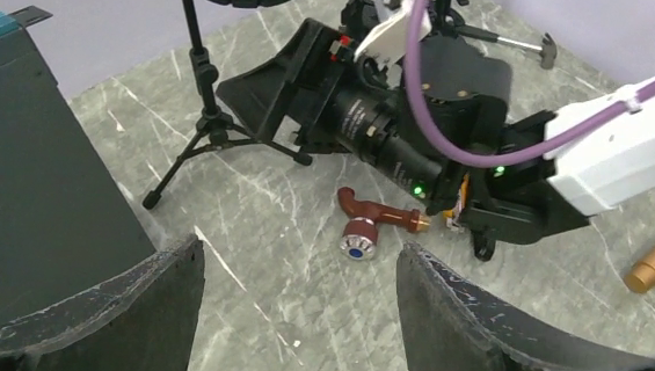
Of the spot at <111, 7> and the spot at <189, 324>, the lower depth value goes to the spot at <189, 324>.
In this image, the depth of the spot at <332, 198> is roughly 587 mm.
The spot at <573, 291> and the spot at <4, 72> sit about 548 mm from each other.
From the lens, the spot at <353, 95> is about 382 mm away.
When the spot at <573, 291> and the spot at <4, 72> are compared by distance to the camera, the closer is the spot at <4, 72>.
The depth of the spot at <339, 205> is 582 mm.
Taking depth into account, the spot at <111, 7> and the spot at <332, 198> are 368 mm apart.
